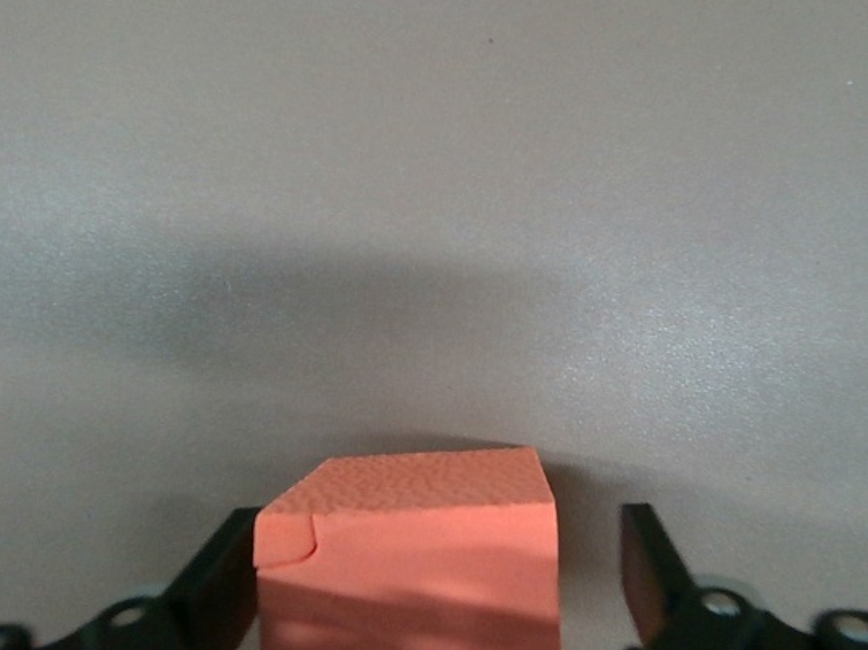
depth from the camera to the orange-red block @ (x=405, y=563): 0.119 m.
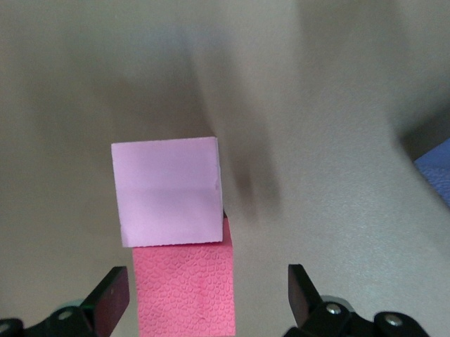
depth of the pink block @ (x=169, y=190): 0.158 m.
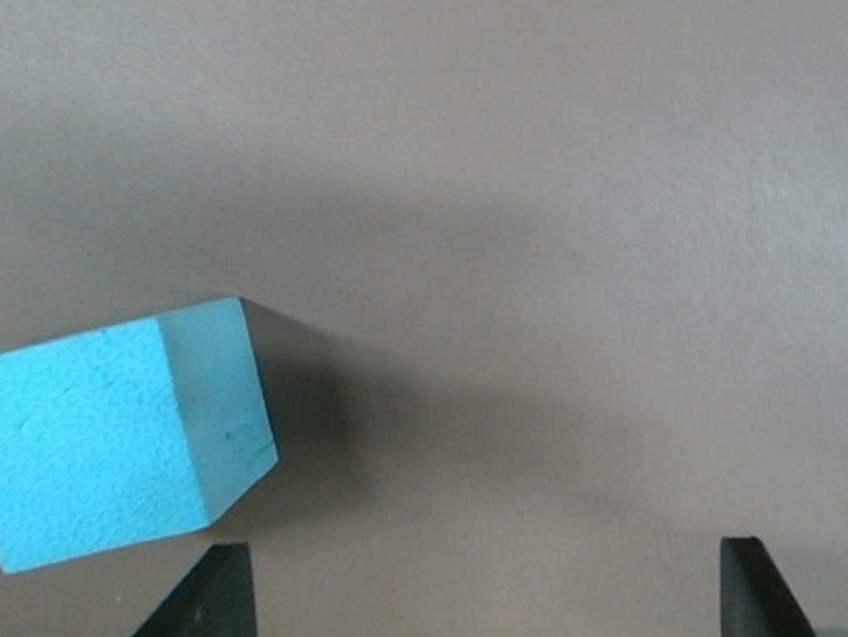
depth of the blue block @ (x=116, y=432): 0.213 m.
